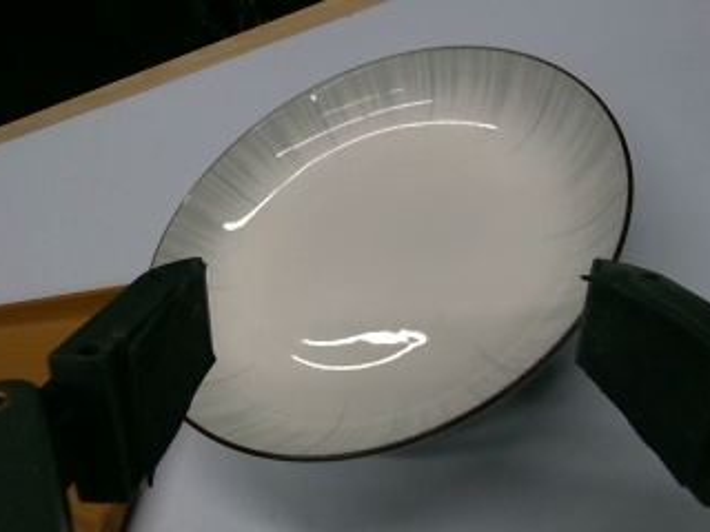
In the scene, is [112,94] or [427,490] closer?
[427,490]

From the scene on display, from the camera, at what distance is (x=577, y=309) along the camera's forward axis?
0.134m

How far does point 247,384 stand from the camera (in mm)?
171

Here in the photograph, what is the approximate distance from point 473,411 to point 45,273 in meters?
0.297

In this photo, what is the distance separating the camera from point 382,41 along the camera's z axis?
0.997 feet

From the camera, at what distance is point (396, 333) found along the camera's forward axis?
169 millimetres

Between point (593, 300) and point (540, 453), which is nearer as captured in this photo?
point (593, 300)

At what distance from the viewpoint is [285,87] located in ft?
1.046

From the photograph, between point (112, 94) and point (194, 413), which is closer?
point (194, 413)

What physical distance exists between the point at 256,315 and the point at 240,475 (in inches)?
2.38

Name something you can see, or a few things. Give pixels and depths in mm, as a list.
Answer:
- plate [404,253]: 189 mm

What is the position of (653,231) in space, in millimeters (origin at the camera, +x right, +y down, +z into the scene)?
(100, -11, 161)

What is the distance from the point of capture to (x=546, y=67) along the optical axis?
17.3cm

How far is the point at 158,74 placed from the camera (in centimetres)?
48.7

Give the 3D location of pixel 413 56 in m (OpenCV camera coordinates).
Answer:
(0.026, -0.093, 0.214)

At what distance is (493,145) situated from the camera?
192mm

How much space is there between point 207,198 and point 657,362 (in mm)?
192

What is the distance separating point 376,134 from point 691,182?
0.127 metres
